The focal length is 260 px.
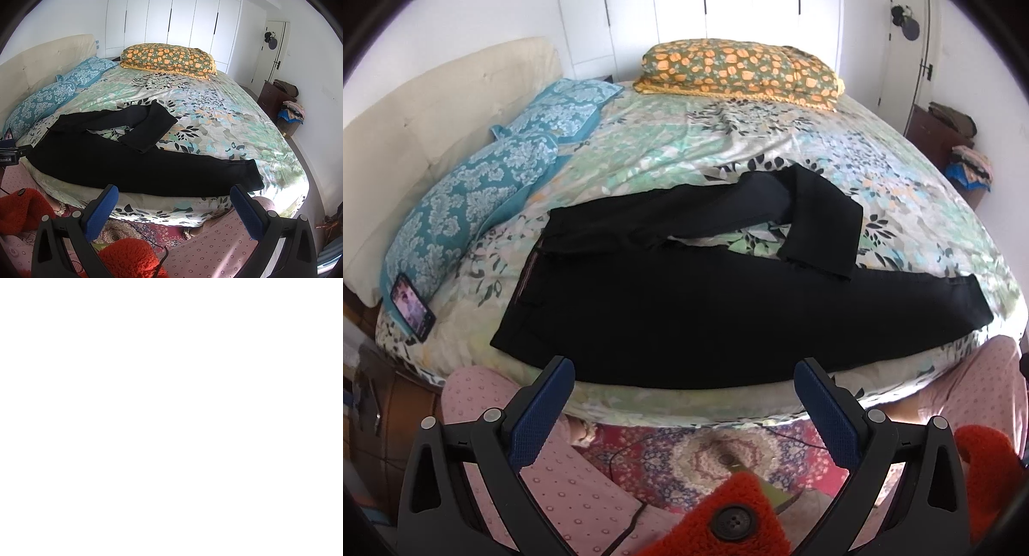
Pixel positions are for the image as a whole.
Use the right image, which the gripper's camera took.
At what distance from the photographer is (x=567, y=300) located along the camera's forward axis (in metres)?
0.385

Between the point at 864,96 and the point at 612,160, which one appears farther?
the point at 864,96

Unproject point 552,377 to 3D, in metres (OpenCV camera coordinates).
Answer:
(-0.051, 0.037, 0.090)

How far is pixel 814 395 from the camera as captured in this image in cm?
8.7

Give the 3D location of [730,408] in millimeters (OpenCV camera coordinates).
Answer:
(59, 153, 296)

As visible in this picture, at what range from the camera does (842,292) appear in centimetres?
35.6

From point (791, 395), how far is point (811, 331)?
0.300ft

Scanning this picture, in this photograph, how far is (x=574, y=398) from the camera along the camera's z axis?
312mm

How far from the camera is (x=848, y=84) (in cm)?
187.0

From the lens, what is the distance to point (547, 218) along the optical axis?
548 millimetres

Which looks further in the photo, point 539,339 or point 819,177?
point 819,177

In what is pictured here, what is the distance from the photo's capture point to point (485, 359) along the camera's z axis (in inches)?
12.98

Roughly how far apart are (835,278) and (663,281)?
27.3 centimetres

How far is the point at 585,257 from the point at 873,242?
1.805ft

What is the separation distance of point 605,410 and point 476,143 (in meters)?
1.002

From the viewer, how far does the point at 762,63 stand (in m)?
0.801

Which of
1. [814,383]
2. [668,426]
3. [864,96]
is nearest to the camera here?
[814,383]
